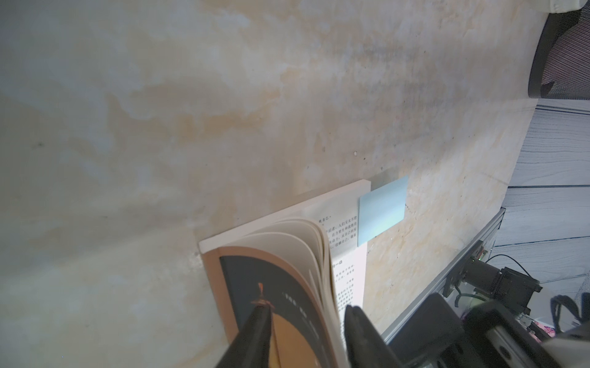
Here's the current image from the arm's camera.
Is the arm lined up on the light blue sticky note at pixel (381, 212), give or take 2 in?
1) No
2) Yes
1

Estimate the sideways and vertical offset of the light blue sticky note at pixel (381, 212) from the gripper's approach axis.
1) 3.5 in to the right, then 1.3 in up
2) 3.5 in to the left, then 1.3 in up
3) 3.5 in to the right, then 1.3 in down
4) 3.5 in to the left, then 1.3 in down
3

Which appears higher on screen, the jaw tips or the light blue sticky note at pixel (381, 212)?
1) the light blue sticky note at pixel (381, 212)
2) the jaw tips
1

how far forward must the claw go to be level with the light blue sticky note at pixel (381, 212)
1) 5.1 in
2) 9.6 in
1

